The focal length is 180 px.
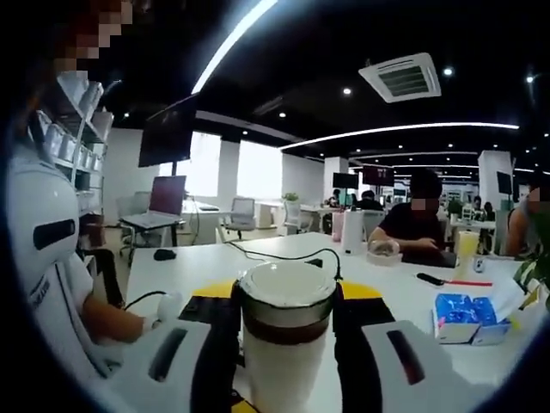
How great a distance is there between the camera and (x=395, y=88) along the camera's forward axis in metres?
1.786

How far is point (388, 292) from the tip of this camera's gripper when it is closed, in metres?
0.475

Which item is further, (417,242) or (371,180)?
(371,180)

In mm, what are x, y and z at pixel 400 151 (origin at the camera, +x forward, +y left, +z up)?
(4695, -3593, 1507)

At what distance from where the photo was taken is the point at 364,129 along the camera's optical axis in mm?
4026

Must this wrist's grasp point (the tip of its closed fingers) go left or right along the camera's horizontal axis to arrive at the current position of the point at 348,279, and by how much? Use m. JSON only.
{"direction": "right", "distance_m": 0.203}

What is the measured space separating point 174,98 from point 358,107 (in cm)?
384.3

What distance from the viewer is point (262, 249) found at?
0.871 metres

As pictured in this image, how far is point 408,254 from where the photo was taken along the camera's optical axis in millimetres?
704

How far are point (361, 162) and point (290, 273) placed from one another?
657.6cm

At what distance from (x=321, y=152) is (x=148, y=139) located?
6.209 metres

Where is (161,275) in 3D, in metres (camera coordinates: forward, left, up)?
(0.439, 0.393, -0.240)

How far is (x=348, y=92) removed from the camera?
2747 millimetres

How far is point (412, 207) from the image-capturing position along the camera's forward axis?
89.8 cm

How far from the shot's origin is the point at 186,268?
53.1 cm

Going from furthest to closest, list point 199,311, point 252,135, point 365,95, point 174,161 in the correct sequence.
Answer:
1. point 252,135
2. point 365,95
3. point 174,161
4. point 199,311

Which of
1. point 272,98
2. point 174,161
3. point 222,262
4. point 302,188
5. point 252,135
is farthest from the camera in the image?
point 302,188

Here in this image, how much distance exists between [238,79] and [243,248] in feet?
10.027

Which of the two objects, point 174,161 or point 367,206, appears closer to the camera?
point 174,161

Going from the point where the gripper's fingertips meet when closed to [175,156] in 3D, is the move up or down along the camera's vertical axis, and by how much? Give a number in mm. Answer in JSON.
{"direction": "up", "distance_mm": 278}

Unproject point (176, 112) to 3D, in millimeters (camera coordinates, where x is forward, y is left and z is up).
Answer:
(790, 604, 489)

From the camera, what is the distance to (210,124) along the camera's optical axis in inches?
172.69

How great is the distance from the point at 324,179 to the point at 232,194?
10.814 ft

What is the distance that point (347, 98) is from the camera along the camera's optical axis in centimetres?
297.3

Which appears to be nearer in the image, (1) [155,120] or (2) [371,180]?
(1) [155,120]

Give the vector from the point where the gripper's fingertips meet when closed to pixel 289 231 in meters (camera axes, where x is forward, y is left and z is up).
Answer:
(3.721, -0.080, -0.624)

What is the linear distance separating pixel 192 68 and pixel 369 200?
11.037 feet
